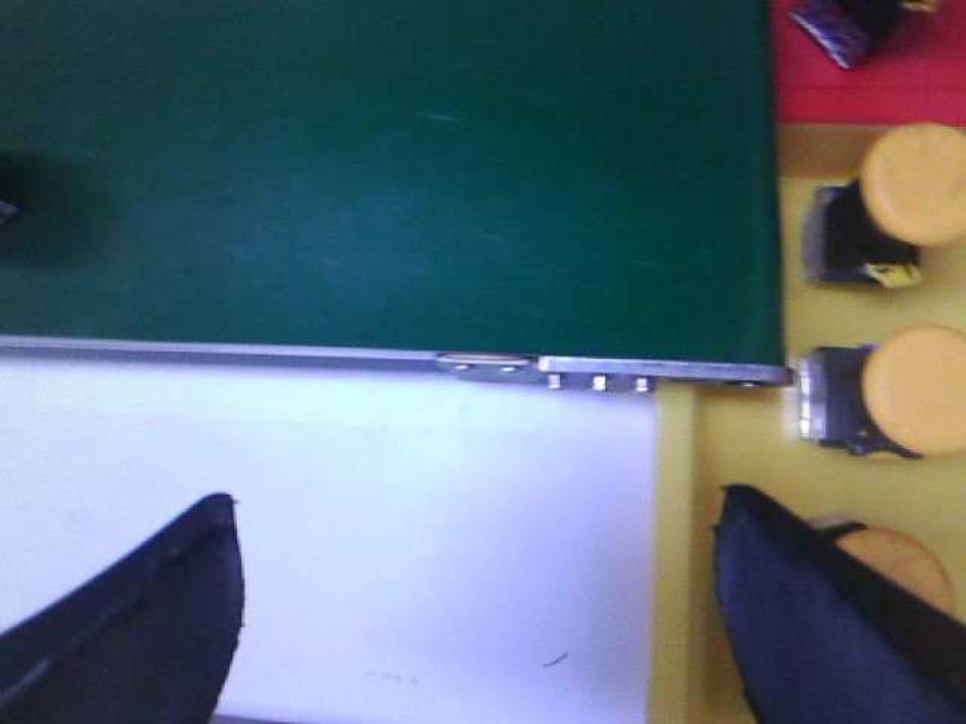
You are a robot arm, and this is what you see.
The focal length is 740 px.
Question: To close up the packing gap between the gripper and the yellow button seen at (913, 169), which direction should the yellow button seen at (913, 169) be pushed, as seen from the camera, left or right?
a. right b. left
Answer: b

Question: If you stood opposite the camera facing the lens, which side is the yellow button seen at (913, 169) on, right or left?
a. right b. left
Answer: b

